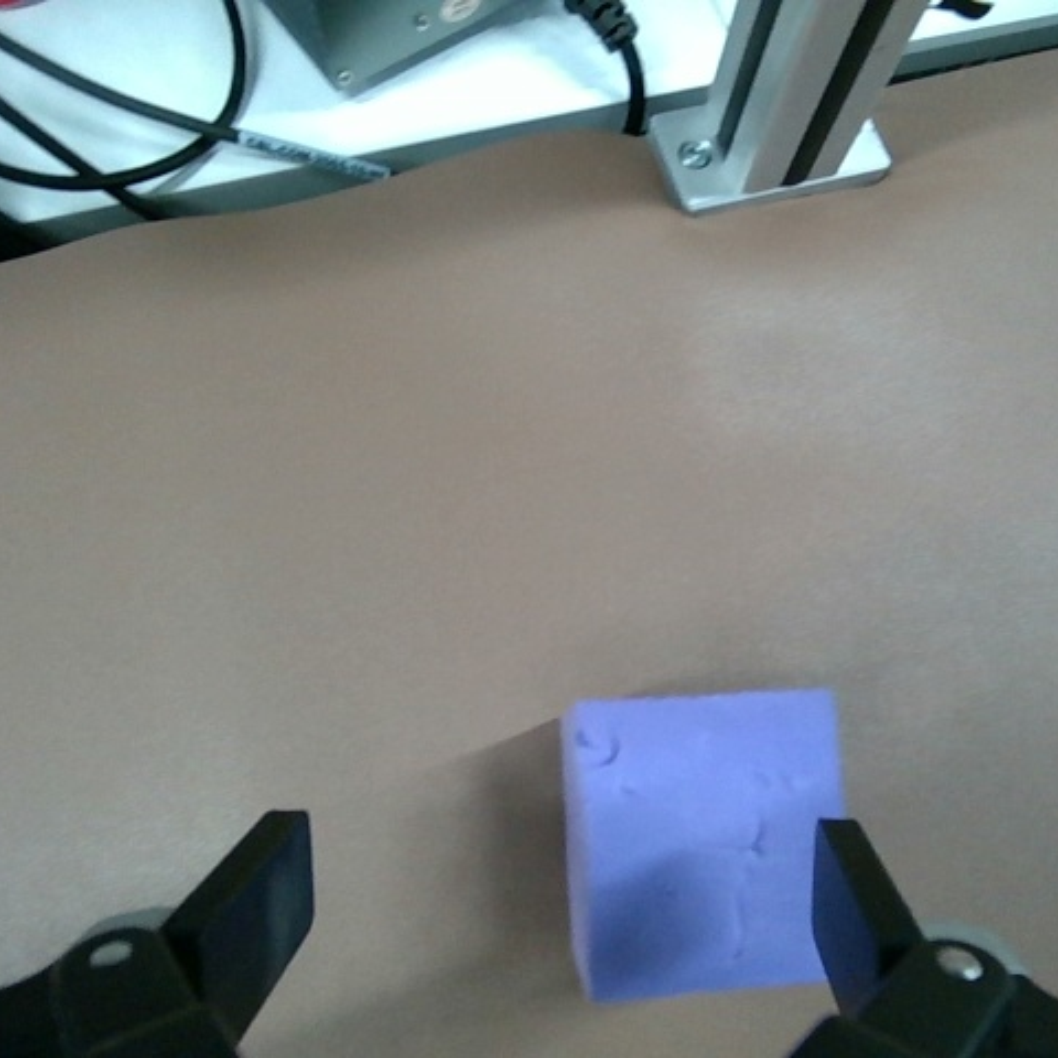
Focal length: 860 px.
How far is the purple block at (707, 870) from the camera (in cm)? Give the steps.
Actual span ~ 6.1 cm
Opposite edges: (698, 697), (714, 990)
Span in pixels = sqrt((714 - 698)**2 + (990 - 697)**2) = 293 px
Depth = focal length * actual span / span in pixels = 860 * 6.1 / 293 = 17.9 cm
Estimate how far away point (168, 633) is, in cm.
24.0
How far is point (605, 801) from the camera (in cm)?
18.5
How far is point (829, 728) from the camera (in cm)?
19.5
